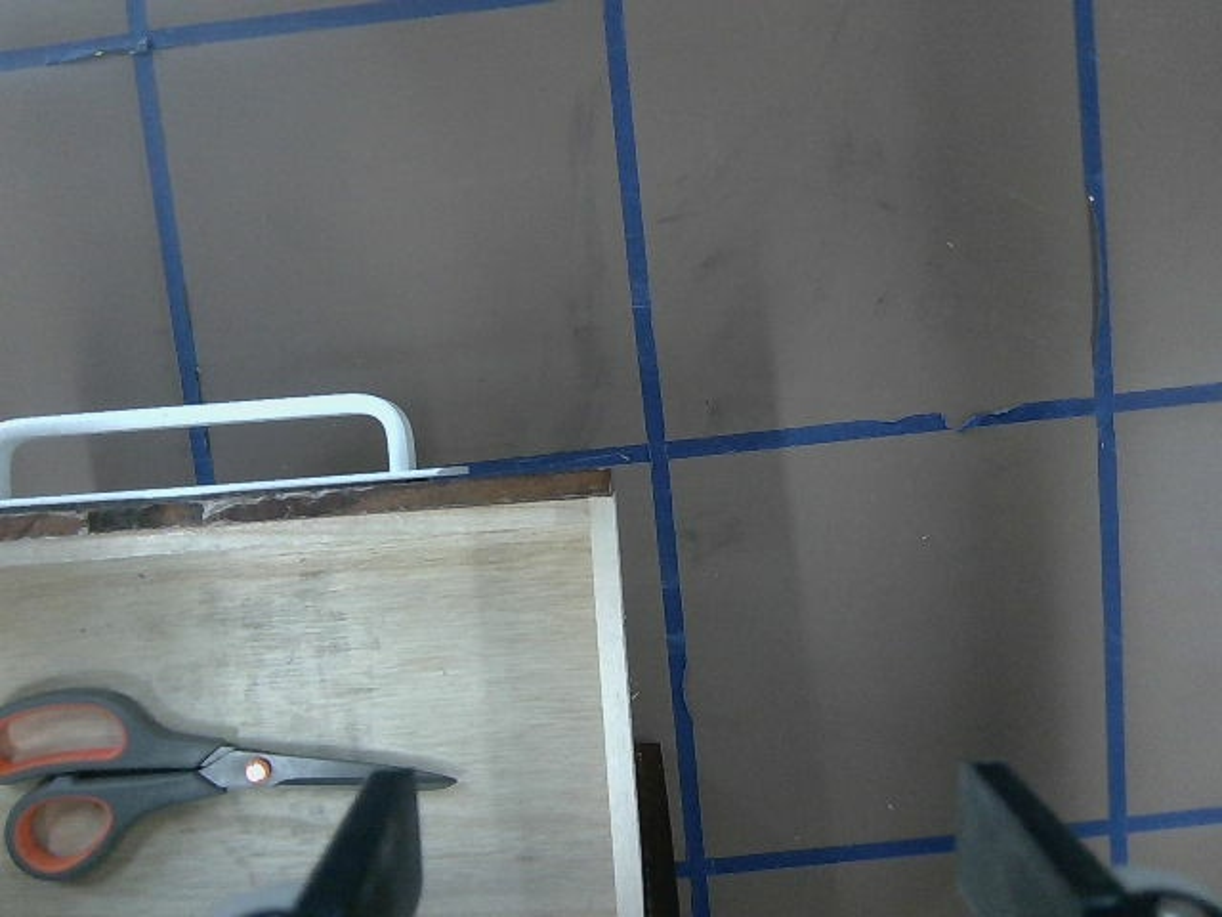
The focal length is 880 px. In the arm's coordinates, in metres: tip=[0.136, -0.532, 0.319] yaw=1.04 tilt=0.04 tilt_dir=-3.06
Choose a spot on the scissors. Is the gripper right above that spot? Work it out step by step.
Scissors: pixel (111, 765)
Going straight down, the gripper lands at: (652, 528)
Error right in the image ~ -0.221 m
Error up in the image ~ -0.073 m
Image right, in the arm's axes = (cos(yaw), sin(yaw)) = (cos(1.04), sin(1.04)) = (0.506, 0.862)
Image up, in the arm's axes = (-sin(yaw), cos(yaw)) = (-0.862, 0.506)
Move = error right * image right + error up * image up = -0.221 * (0.506, 0.862) + (-0.073) * (-0.862, 0.506) = (-0.049, -0.227) m
Target = tip + move = (0.136, -0.532) + (-0.049, -0.227) = (0.087, -0.759) m
Length of the move = sqrt((-0.049)**2 + (-0.227)**2) = 0.232 m
Lined up (within 0.02 m)? 0.232 >= 0.02, so no
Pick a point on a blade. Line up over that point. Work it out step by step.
Blade: pixel (235, 768)
Going straight down, the gripper lands at: (652, 528)
Error right in the image ~ -0.172 m
Error up in the image ~ -0.077 m
Image right, in the arm's axes = (cos(yaw), sin(yaw)) = (cos(1.04), sin(1.04)) = (0.506, 0.862)
Image up, in the arm's axes = (-sin(yaw), cos(yaw)) = (-0.862, 0.506)
Move = error right * image right + error up * image up = -0.172 * (0.506, 0.862) + (-0.077) * (-0.862, 0.506) = (-0.021, -0.187) m
Target = tip + move = (0.136, -0.532) + (-0.021, -0.187) = (0.115, -0.719) m
Length of the move = sqrt((-0.021)**2 + (-0.187)**2) = 0.188 m
Already lined up (within 0.02 m)? 0.188 >= 0.02, so no
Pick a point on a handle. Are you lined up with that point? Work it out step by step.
Handle: pixel (20, 430)
Going straight down, the gripper lands at: (652, 528)
Error right in the image ~ -0.240 m
Error up in the image ~ 0.062 m
Image right, in the arm's axes = (cos(yaw), sin(yaw)) = (cos(1.04), sin(1.04)) = (0.506, 0.862)
Image up, in the arm's axes = (-sin(yaw), cos(yaw)) = (-0.862, 0.506)
Move = error right * image right + error up * image up = -0.240 * (0.506, 0.862) + 0.062 * (-0.862, 0.506) = (-0.175, -0.176) m
Target = tip + move = (0.136, -0.532) + (-0.175, -0.176) = (-0.039, -0.708) m
Length of the move = sqrt((-0.175)**2 + (-0.176)**2) = 0.248 m
Lined up (within 0.02 m)? 0.248 >= 0.02, so no
